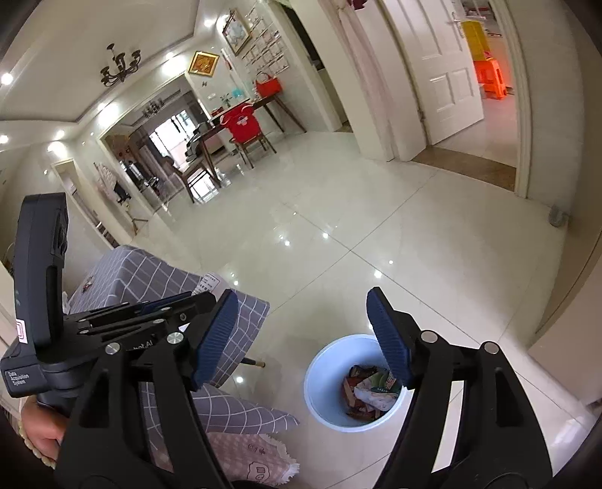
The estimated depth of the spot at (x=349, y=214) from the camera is 125.0 centimeters.
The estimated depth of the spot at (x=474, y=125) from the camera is 136.9 centimeters.
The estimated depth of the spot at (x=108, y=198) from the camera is 303.8 centimeters.
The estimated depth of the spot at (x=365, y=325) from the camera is 74.8 centimeters.
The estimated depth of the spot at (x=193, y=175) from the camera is 302.3 centimeters.
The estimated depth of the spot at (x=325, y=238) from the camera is 119.5 centimeters.
